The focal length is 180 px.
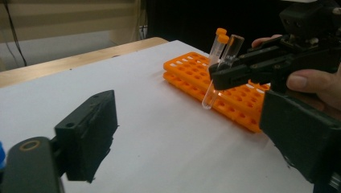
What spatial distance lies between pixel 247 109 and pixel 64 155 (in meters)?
0.293

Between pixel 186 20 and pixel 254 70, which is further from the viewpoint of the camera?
pixel 186 20

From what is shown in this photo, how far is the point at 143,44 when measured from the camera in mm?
639

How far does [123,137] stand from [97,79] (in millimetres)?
180

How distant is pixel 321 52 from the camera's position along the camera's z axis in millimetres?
175

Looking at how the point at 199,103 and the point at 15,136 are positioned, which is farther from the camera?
the point at 199,103

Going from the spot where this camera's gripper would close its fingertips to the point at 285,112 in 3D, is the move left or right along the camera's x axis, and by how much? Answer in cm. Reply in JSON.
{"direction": "right", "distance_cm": 4.4}

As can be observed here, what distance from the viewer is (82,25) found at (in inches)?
58.18

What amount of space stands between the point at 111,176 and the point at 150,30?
1.423 m

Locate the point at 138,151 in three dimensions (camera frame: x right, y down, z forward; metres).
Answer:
(-0.049, 0.082, 0.261)

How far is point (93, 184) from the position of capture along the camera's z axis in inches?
8.45

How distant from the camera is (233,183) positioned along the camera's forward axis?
0.793ft

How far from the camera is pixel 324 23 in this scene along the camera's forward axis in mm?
176

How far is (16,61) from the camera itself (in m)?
1.281

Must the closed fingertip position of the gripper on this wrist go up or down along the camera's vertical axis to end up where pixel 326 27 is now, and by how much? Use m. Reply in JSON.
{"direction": "up", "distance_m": 0.072}

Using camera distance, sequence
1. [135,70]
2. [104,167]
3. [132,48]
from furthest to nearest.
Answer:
[132,48] > [135,70] > [104,167]

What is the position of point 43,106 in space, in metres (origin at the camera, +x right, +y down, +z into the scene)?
(-0.224, 0.018, 0.304)

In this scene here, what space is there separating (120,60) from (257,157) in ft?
1.288

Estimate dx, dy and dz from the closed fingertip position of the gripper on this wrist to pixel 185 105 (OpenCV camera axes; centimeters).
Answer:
(2.1, 1.7, 25.1)

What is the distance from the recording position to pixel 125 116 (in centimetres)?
31.5

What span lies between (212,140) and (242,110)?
0.245ft

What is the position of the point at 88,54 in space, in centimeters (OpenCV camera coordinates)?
(-24.7, -12.7, 52.3)

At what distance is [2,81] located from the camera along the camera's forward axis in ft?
1.216

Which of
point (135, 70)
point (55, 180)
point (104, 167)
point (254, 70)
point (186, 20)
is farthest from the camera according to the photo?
point (186, 20)

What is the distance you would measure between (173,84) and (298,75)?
272 mm

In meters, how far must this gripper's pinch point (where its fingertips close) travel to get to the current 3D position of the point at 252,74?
0.122

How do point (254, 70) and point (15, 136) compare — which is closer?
point (254, 70)
